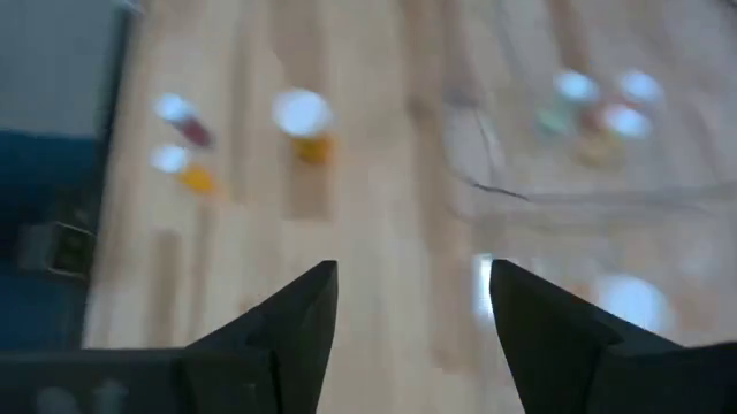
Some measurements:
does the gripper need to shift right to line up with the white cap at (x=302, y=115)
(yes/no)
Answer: No
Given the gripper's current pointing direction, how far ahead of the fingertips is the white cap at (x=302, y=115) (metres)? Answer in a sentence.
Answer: The remaining forward travel before the fingers are even with the white cap at (x=302, y=115) is 0.240 metres.
